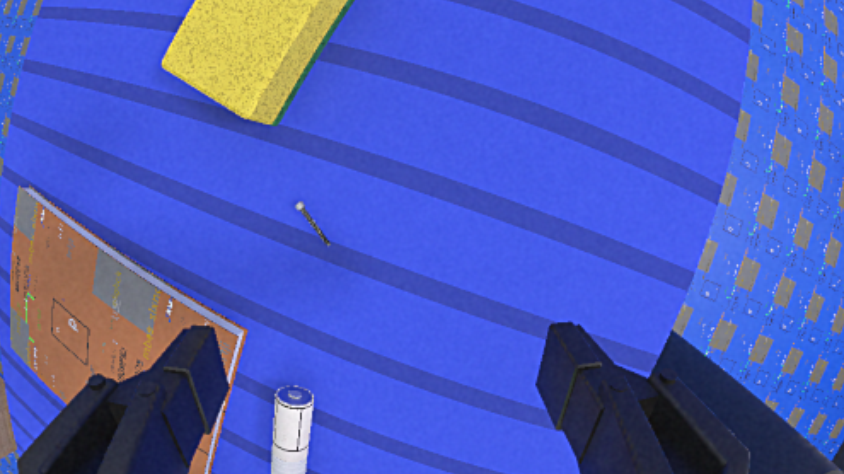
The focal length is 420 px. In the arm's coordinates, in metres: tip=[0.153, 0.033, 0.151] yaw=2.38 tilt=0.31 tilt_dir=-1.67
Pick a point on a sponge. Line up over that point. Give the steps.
Sponge: pixel (270, 11)
Going straight down, the gripper lands at: (418, 284)
Error right in the picture ≈ -0.062 m
Error up in the picture ≈ 0.129 m
Picture right, in the arm's axes = (cos(yaw), sin(yaw)) = (cos(2.38), sin(2.38)) = (-0.724, 0.690)
Picture up, in the arm's axes = (-sin(yaw), cos(yaw)) = (-0.690, -0.724)
Move = error right * picture right + error up * picture up = -0.062 * (-0.724, 0.690) + 0.129 * (-0.690, -0.724) = (-0.044, -0.136) m
Goal = tip + move = (0.153, 0.033) + (-0.044, -0.136) = (0.109, -0.103) m
Distance to move = sqrt((-0.044)^2 + (-0.136)^2) = 0.143 m
Lined up before the move (within 0.02 m)? 0.143 >= 0.02, so no
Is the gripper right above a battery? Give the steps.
Battery: pixel (290, 439)
Going straight down, the gripper lands at: (418, 284)
Error right in the picture ≈ -0.066 m
Error up in the picture ≈ -0.087 m
Picture right, in the arm's axes = (cos(yaw), sin(yaw)) = (cos(2.38), sin(2.38)) = (-0.724, 0.690)
Picture up, in the arm's axes = (-sin(yaw), cos(yaw)) = (-0.690, -0.724)
Move = error right * picture right + error up * picture up = -0.066 * (-0.724, 0.690) + (-0.087) * (-0.690, -0.724) = (0.108, 0.017) m
Goal = tip + move = (0.153, 0.033) + (0.108, 0.017) = (0.261, 0.050) m
Distance to move = sqrt(0.108^2 + 0.017^2) = 0.109 m
Lined up (within 0.02 m)? 0.109 >= 0.02, so no
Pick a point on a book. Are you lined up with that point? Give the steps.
Book: pixel (101, 314)
Going straight down, the gripper lands at: (418, 284)
Error right in the picture ≈ -0.209 m
Error up in the picture ≈ -0.033 m
Picture right, in the arm's axes = (cos(yaw), sin(yaw)) = (cos(2.38), sin(2.38)) = (-0.724, 0.690)
Picture up, in the arm's axes = (-sin(yaw), cos(yaw)) = (-0.690, -0.724)
Move = error right * picture right + error up * picture up = -0.209 * (-0.724, 0.690) + (-0.033) * (-0.690, -0.724) = (0.174, -0.120) m
Goal = tip + move = (0.153, 0.033) + (0.174, -0.120) = (0.327, -0.087) m
Distance to move = sqrt(0.174^2 + (-0.120)^2) = 0.211 m
Lined up (within 0.02 m)? 0.211 >= 0.02, so no
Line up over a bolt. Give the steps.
Bolt: pixel (311, 220)
Going straight down, the gripper lands at: (418, 284)
Error right in the picture ≈ -0.053 m
Error up in the picture ≈ 0.031 m
Picture right, in the arm's axes = (cos(yaw), sin(yaw)) = (cos(2.38), sin(2.38)) = (-0.724, 0.690)
Picture up, in the arm's axes = (-sin(yaw), cos(yaw)) = (-0.690, -0.724)
Move = error right * picture right + error up * picture up = -0.053 * (-0.724, 0.690) + 0.031 * (-0.690, -0.724) = (0.017, -0.059) m
Goal = tip + move = (0.153, 0.033) + (0.017, -0.059) = (0.170, -0.026) m
Distance to move = sqrt(0.017^2 + (-0.059)^2) = 0.061 m
Lined up before the move (within 0.02 m)? 0.061 >= 0.02, so no
